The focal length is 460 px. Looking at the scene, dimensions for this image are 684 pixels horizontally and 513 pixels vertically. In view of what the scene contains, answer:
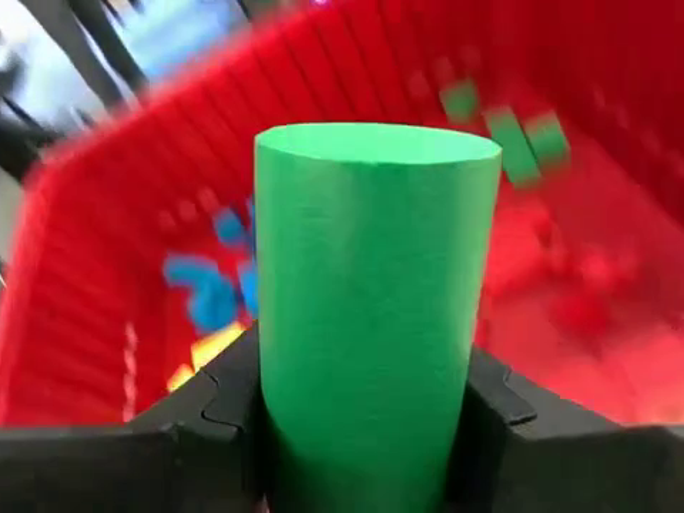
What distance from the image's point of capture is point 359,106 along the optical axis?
522mm

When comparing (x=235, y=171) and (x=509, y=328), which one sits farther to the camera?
(x=235, y=171)

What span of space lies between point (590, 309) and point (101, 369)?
1.398 feet

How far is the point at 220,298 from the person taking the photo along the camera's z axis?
0.503m

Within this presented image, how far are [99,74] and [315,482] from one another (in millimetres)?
2820

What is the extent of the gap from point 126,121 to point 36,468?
492mm

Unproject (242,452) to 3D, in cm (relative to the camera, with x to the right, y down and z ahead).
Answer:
(-1.2, 2.4, 5.7)

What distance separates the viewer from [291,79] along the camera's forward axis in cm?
47.4

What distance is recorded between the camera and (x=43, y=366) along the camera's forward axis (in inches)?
13.62

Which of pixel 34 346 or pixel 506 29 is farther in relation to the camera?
pixel 506 29

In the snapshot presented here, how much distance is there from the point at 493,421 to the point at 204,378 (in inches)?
1.65

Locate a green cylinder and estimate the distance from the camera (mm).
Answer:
[374, 271], 56 mm

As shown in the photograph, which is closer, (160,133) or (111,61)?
(160,133)

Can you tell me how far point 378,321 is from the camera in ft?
0.189

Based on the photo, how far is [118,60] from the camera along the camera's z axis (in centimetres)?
244.9

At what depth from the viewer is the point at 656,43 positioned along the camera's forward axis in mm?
344

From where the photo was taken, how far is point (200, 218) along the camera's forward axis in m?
0.566

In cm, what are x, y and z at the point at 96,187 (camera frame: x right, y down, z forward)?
(-26.9, -7.6, 48.5)
